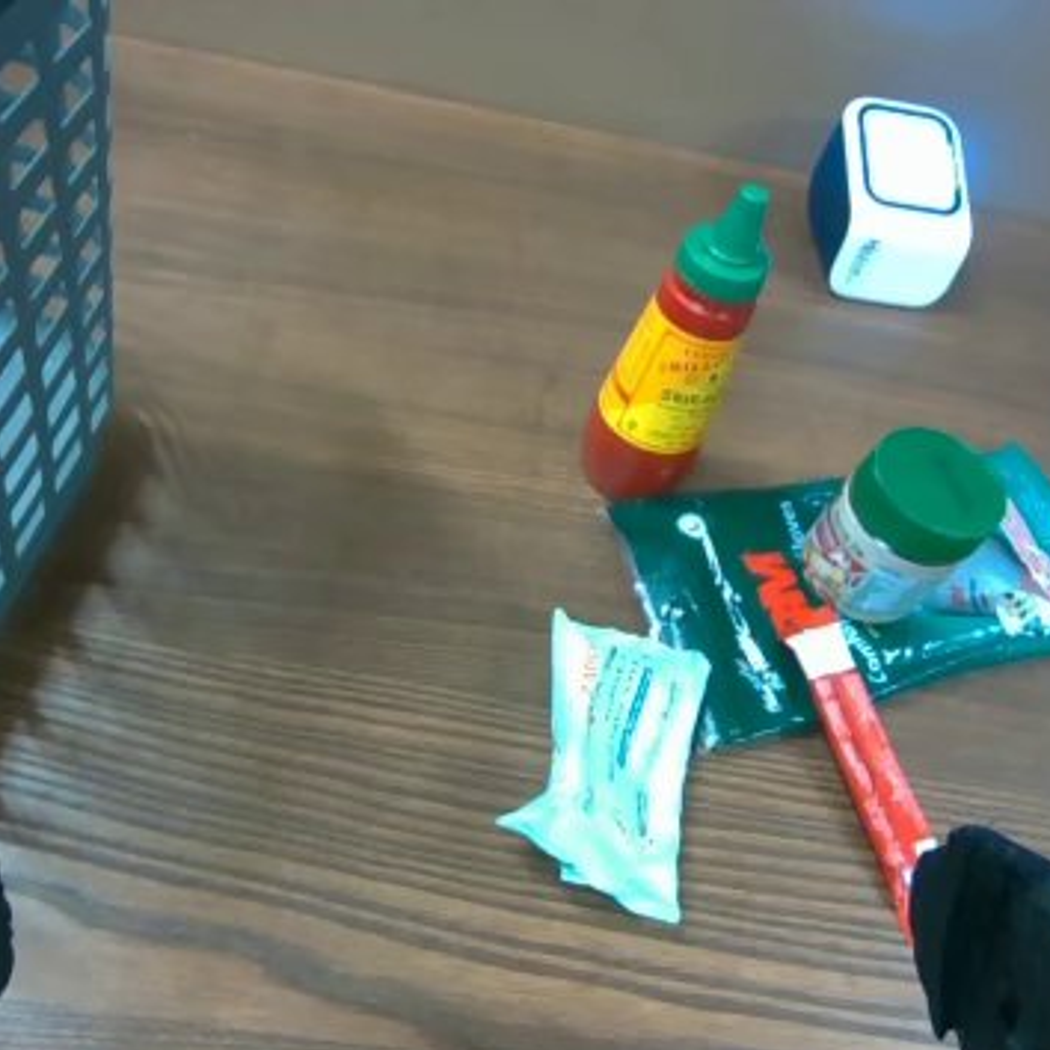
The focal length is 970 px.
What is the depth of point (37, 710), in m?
0.41
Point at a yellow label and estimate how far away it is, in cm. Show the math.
Pixel: (659, 398)
Endpoints: (618, 358), (716, 407)
Apparent span = sqrt((716 - 618)^2 + (407 - 358)^2) = 110 px
True span ≈ 5.4 cm
Distance from the camera = focal length * true span / apparent span = 970 * 5.4 / 110 = 47.6 cm
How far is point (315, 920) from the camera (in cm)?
37.8
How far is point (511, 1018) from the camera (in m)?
0.37
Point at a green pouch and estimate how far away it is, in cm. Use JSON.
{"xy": [1042, 597], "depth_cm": 52.0}
